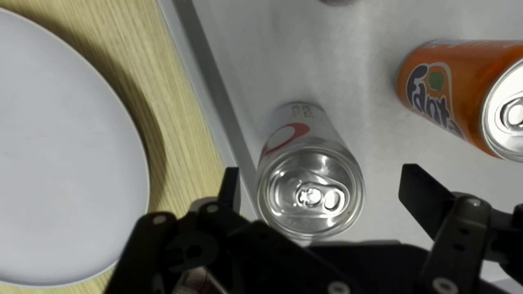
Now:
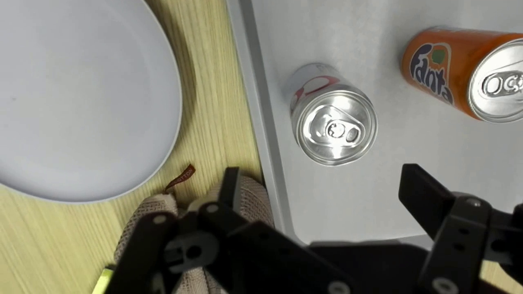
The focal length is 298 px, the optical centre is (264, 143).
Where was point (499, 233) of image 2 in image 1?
on the gripper
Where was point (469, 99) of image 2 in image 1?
[485, 134]
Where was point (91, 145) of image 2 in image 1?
[61, 220]
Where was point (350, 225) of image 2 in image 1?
hidden
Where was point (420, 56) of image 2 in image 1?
[415, 81]
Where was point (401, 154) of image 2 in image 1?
hidden
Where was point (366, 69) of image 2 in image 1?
[356, 101]
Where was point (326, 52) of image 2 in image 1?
[304, 88]
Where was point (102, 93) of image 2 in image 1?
[64, 164]
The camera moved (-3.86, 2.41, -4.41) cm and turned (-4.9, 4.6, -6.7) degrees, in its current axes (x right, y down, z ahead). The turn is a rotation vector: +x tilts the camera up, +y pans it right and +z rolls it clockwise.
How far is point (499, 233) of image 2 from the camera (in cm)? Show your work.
Match in image 1: it moves with the camera, so can't triangulate
Estimated depth ≈ 10.8 cm
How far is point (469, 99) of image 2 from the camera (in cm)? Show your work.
Match in image 1: (485, 134)
Lens distortion: small
With the camera's turn undone = (485, 134) rotated by (4.9, -4.6, 6.7) degrees = (451, 133)
Parallax in y = 133 - 99 = 34 px
Pixels from centre = 133 - 143 = -10 px
Depth = (focal length · move down - pixels from centre · move ahead) / parallax = (298 · 2.41 - (-10) · (-4.41)) / 34 = (718.18 - 44.1) / 34 = 674.08 / 34 = 19.8 cm
